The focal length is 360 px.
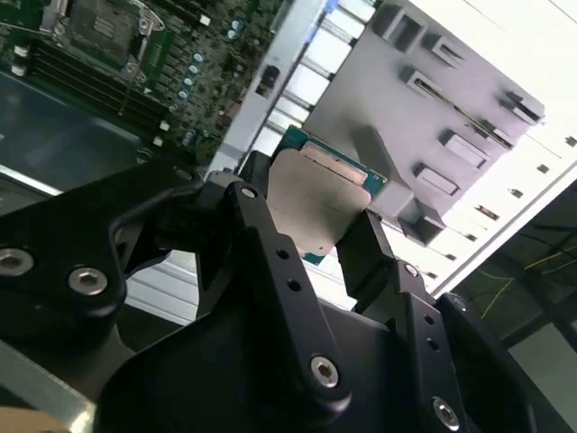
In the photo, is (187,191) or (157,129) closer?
(187,191)

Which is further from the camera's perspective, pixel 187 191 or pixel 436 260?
pixel 436 260

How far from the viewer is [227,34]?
34.6 cm

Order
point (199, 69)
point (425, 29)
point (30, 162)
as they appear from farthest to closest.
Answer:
point (199, 69) → point (425, 29) → point (30, 162)

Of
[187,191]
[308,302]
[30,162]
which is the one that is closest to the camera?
[308,302]

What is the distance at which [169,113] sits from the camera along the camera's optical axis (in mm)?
383

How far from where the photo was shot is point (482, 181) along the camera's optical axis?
443 mm

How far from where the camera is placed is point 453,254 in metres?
0.505

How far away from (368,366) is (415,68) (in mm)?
363

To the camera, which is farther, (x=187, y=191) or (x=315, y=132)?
(x=315, y=132)

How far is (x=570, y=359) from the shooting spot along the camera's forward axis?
1532 mm

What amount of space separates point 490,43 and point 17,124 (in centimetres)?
46.0

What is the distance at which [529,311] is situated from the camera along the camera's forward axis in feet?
5.538

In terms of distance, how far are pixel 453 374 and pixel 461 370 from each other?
0.085 feet

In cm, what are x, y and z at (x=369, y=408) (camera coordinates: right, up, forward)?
(1.6, -3.7, 6.8)

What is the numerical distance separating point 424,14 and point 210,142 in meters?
0.255

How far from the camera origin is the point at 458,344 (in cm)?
10.4

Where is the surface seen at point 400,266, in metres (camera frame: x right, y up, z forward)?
(0.039, -0.018, 0.121)

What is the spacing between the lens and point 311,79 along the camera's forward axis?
38.3 cm

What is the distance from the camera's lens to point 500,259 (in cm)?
149.7

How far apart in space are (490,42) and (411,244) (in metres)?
0.258

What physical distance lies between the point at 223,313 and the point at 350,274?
0.077m

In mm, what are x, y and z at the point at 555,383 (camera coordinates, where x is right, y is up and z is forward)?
(1188, -752, 1562)
